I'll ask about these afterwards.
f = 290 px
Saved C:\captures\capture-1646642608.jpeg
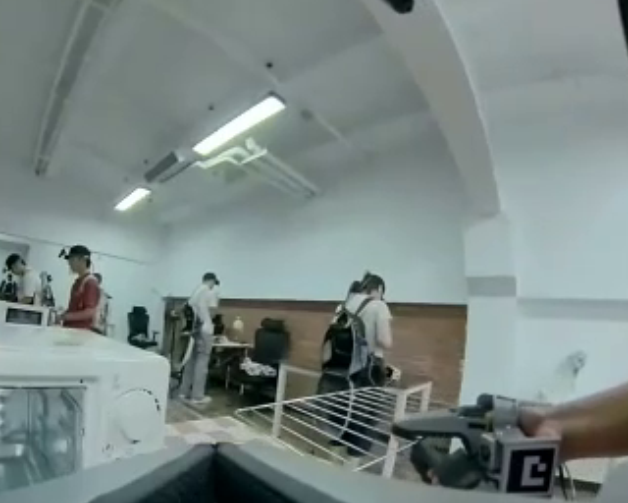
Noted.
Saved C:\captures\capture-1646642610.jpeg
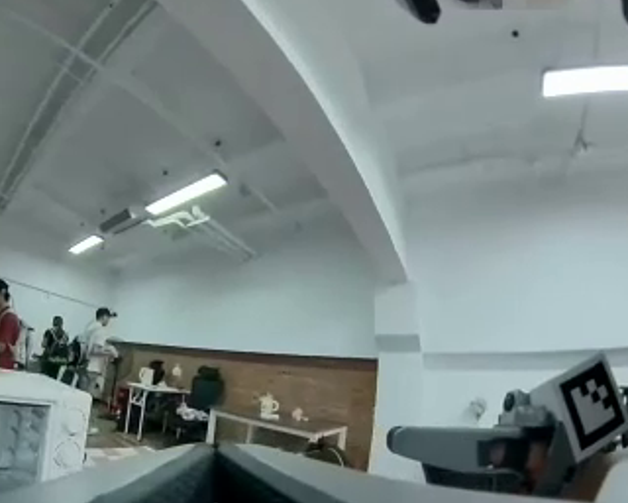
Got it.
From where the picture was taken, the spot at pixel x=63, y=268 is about 4.4 meters away.
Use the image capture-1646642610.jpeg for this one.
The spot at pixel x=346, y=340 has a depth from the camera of 3.3 meters.
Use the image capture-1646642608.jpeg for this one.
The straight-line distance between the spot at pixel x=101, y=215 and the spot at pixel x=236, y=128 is 3.9 meters.
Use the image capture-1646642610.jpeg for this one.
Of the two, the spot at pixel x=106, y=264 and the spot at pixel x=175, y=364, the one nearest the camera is the spot at pixel x=175, y=364.
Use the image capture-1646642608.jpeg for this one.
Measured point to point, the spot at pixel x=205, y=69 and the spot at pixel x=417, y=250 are 2.8 meters apart.
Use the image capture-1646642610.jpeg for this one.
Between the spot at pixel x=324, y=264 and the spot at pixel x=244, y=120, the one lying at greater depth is the spot at pixel x=324, y=264.
